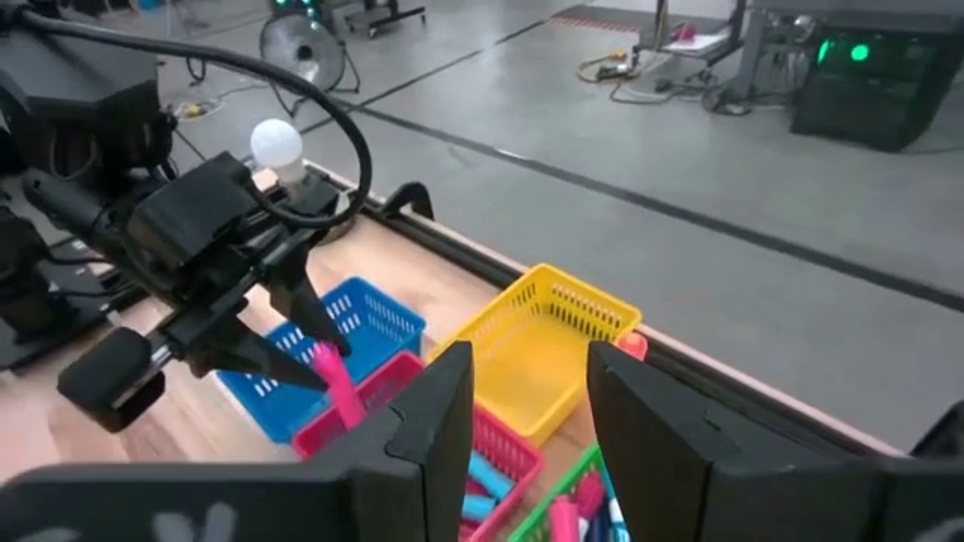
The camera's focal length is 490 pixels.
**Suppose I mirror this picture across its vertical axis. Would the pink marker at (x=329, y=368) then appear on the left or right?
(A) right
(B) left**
A

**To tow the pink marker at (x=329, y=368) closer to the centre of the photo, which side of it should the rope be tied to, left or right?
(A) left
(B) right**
B

